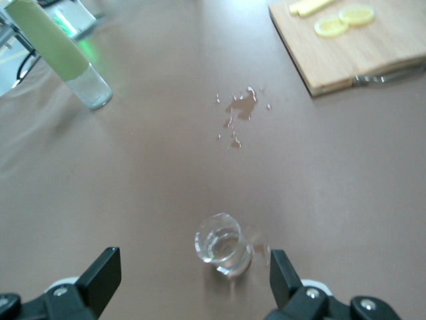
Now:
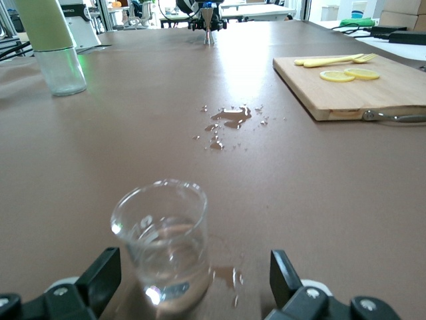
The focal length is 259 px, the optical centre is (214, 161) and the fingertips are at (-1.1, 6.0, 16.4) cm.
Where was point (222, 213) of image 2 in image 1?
[250, 207]
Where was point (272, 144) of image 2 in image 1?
[278, 133]
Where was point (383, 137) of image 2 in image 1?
[370, 105]
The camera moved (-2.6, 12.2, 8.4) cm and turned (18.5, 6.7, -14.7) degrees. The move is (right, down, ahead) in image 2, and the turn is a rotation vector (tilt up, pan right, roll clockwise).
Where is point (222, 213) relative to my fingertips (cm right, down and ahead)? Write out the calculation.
In image 1: (250, 207)
Lens distortion: small
Corrected for the turn = (250, 207) rotated by (-18.5, -6.7, 14.7) degrees = (196, 305)
Parallax in y = 305 - 213 = 92 px
Pixels from centre = 305 - 161 = 144 px
Depth = (focal length * move down - pixels from centre * move ahead) / parallax = (259 * 12.2 - 144 * 8.4) / 92 = (3159.8 - 1209.6) / 92 = 1950.2 / 92 = 21.2 cm
Right of the camera = (x - centre x) * depth / focal length = (222 - 214) * 21.2 / 259 = 0.7 cm
Down from the camera = (y - centre y) * depth / focal length = (213 - 161) * 21.2 / 259 = 4.3 cm
From the fingertips = (right, down, depth) - fingertips = (0.7, 4.3, 21.2) - (-1.1, 6.0, 16.4) = (1.8, -1.7, 4.8) cm
Would the fingertips close on that exact spot? no
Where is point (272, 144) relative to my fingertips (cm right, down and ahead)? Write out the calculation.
In image 1: (278, 133)
Lens distortion: small
Corrected for the turn = (278, 133) rotated by (-18.5, -6.7, 14.7) degrees = (242, 230)
Parallax in y = 230 - 144 = 86 px
Pixels from centre = 230 - 161 = 69 px
Depth = (focal length * move down - pixels from centre * move ahead) / parallax = (259 * 12.2 - 69 * 8.4) / 86 = (3159.8 - 579.6) / 86 = 2580.2 / 86 = 30.0 cm
Right of the camera = (x - centre x) * depth / focal length = (272 - 214) * 30.0 / 259 = 6.7 cm
Down from the camera = (y - centre y) * depth / focal length = (144 - 161) * 30.0 / 259 = -2.0 cm
From the fingertips = (right, down, depth) - fingertips = (6.7, -2.0, 30.0) - (-1.1, 6.0, 16.4) = (7.8, -8.0, 13.6) cm
Would the fingertips close on that exact spot? no
